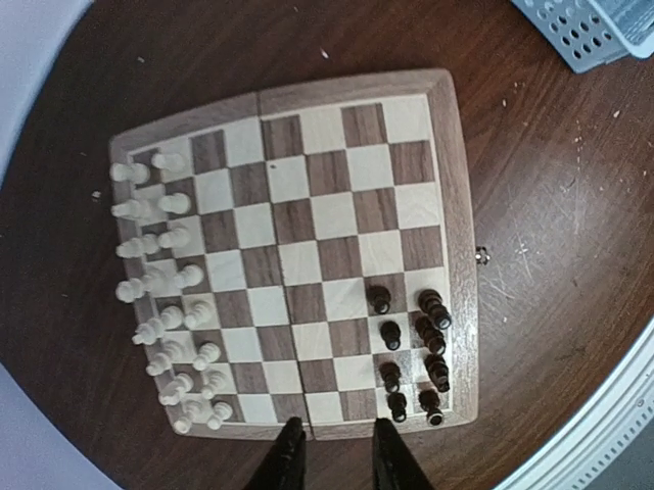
The light blue basket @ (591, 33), relative to the gripper: left side or right side?
Answer: right
Distance and direction, both horizontal and vertical, from the gripper's aim to the board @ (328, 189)? (Unit: mm)
Answer: 8 left, 31 up
Approach-axis distance from fingertips to the light blue basket, please. (Unit: mm)
Answer: 162
Vertical offset of the light blue basket w.r.t. gripper axis, end-effector frame. (Unit: mm)
Answer: 167 up
